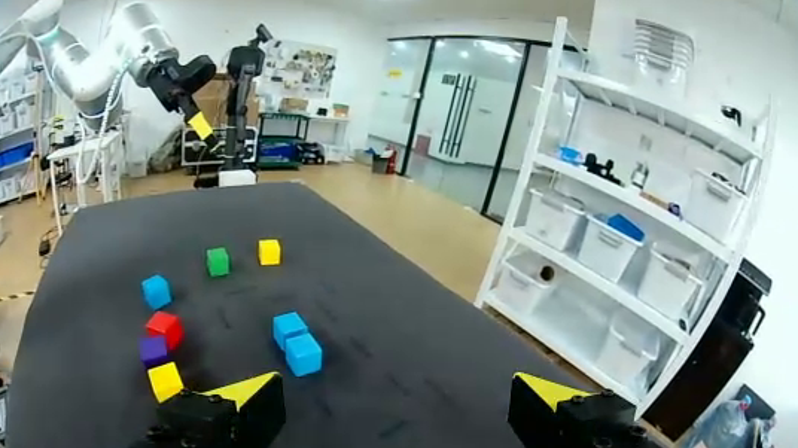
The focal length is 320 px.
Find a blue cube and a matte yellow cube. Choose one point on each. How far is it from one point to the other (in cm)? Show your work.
Blue cube: pixel (304, 353), depth ≈ 29.2 cm
Matte yellow cube: pixel (268, 249), depth ≈ 45.8 cm
Difference in the image plane ≈ 16.1 cm
Depth difference = 45.8 - 29.2 = 16.6 cm
Total distance = √(difference in the image plane² + depth difference²) = √(16.1² + 16.6²) = 23.1 cm
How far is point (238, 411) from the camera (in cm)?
6.9
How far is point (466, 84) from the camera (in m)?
3.335
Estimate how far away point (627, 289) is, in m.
1.181
